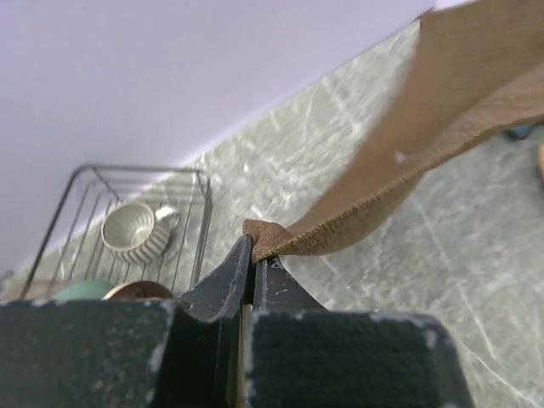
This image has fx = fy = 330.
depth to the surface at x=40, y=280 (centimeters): 54.9
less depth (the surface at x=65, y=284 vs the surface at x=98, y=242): surface at x=65, y=284
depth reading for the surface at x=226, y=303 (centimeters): 7.7
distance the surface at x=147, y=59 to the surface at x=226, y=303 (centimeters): 49.9
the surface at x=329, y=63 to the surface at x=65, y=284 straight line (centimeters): 66.7
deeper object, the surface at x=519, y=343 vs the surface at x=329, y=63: surface at x=329, y=63
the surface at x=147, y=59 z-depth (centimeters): 48.2
